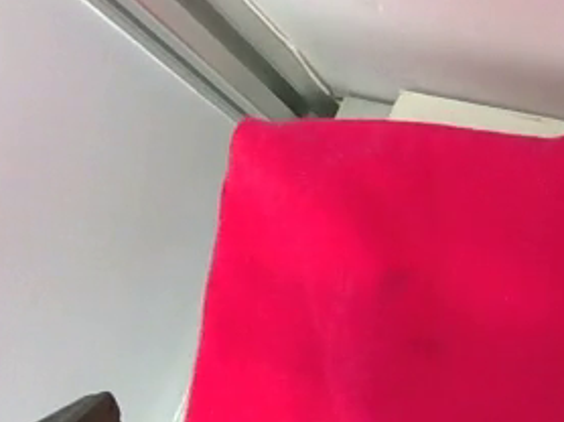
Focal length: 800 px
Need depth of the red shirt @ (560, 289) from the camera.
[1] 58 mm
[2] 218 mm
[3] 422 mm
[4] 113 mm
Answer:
[2]
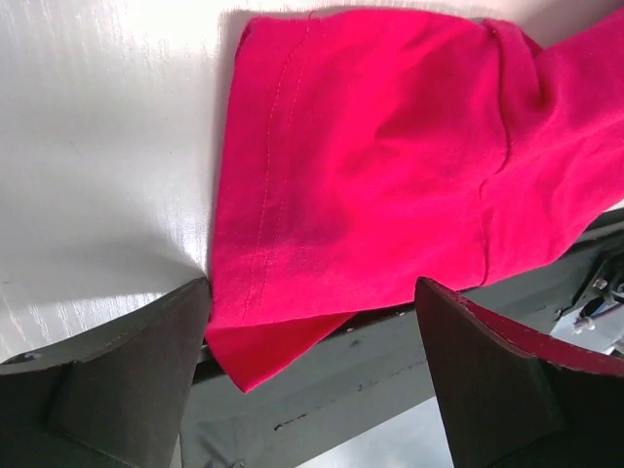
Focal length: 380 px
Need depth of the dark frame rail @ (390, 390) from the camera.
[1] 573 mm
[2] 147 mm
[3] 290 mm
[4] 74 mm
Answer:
[3]
